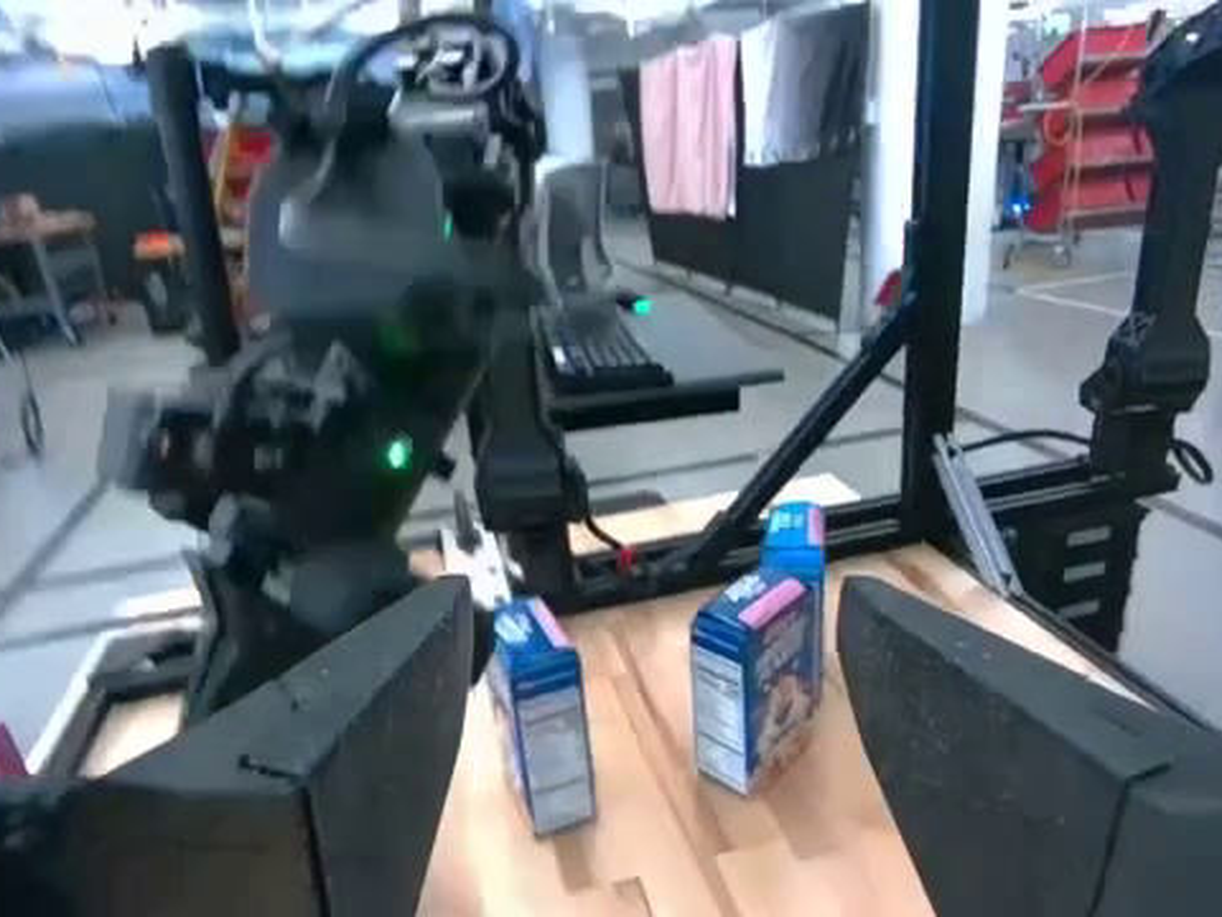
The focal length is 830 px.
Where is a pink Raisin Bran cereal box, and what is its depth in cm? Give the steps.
Position in the image: (754, 658)
Endpoints: (750, 574), (761, 786)
Span in pixels = √((761 − 750)² + (786 − 574)²) = 212 px
Actual span ≈ 13.0 cm
Depth = focal length × actual span / span in pixels = 830 × 13.0 / 212 = 50.9 cm
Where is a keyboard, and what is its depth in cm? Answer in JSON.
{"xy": [602, 360], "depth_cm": 112.1}
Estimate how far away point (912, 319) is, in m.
0.687
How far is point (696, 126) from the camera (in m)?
4.920
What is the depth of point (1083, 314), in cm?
453.3
